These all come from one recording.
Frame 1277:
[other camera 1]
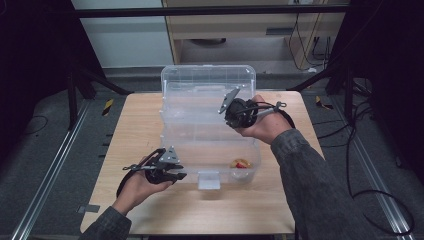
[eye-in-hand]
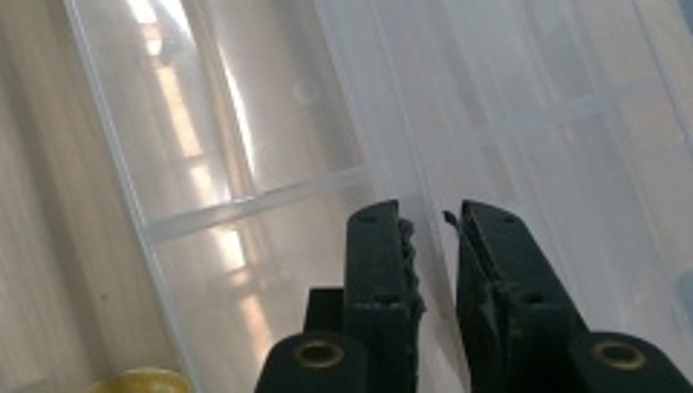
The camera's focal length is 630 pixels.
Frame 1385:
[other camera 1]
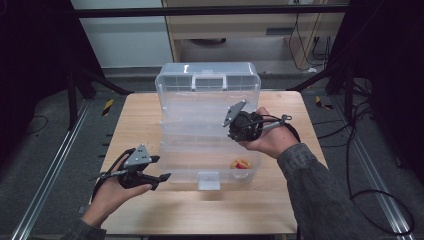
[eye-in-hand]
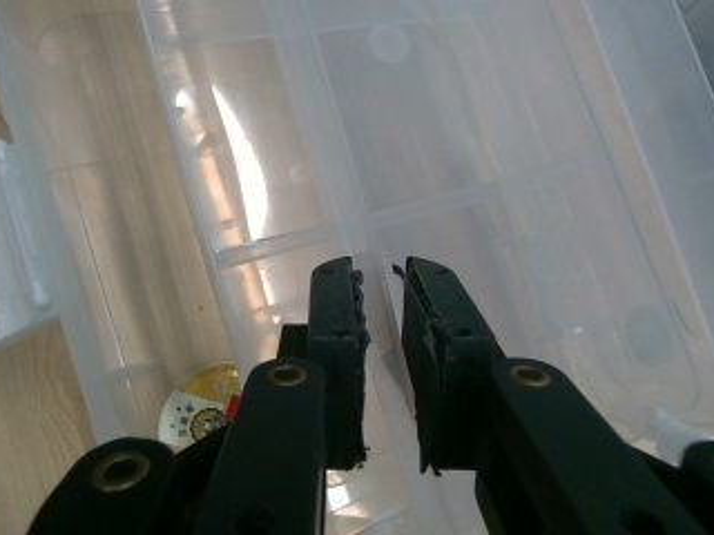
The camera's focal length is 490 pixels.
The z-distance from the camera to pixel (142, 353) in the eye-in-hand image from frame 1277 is 271 millimeters.
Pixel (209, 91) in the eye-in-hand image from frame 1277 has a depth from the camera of 300 millimeters.
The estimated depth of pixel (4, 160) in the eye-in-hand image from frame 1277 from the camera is 272 millimeters.
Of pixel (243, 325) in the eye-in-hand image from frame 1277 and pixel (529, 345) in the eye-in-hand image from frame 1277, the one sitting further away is pixel (243, 325) in the eye-in-hand image from frame 1277.
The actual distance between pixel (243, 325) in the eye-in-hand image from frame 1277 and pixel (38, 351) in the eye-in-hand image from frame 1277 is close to 83 millimeters.
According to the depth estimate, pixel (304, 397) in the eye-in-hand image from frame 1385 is 67 millimeters from the camera.
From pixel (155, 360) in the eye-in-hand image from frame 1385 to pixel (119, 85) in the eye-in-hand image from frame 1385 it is 163 millimeters.
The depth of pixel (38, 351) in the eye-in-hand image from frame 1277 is 259 millimeters.
